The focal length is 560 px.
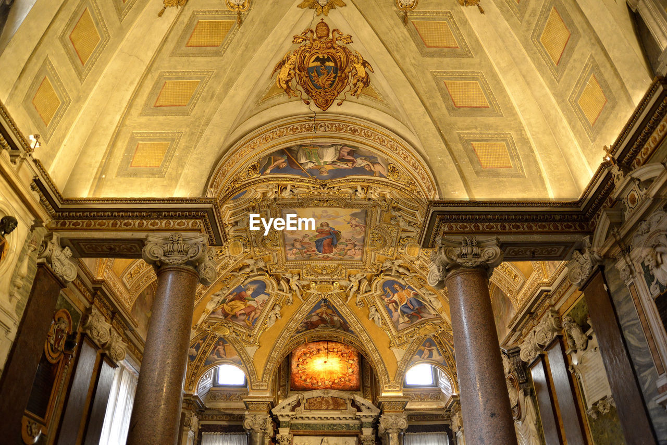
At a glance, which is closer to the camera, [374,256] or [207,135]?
[207,135]

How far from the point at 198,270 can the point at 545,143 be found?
6505 millimetres

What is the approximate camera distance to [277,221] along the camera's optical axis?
51.5ft

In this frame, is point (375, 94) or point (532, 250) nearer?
point (532, 250)

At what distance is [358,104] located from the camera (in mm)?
11242

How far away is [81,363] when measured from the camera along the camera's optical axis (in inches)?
436

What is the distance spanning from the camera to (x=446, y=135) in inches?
404

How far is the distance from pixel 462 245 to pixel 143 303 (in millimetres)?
9404

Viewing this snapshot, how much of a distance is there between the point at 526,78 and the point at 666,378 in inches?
218

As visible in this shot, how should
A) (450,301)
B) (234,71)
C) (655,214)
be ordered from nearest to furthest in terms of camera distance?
(655,214)
(450,301)
(234,71)

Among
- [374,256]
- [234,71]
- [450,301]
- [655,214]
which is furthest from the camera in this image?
[374,256]

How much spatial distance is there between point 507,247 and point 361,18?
4.83 meters

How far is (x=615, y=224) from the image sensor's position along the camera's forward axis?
8406 millimetres

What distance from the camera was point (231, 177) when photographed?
11344 mm

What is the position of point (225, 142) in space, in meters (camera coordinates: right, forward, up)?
(-2.02, 10.45, 1.50)

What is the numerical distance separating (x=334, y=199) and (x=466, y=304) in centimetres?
694

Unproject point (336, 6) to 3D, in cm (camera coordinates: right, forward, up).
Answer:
(6, 1006, 391)

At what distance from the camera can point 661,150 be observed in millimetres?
7164

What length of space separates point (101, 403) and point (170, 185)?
18.4 feet

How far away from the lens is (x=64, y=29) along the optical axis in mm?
8500

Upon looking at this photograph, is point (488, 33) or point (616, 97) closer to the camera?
point (616, 97)

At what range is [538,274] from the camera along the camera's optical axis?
1253 centimetres

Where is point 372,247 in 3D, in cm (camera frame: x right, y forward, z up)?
(119, 1709, -78)
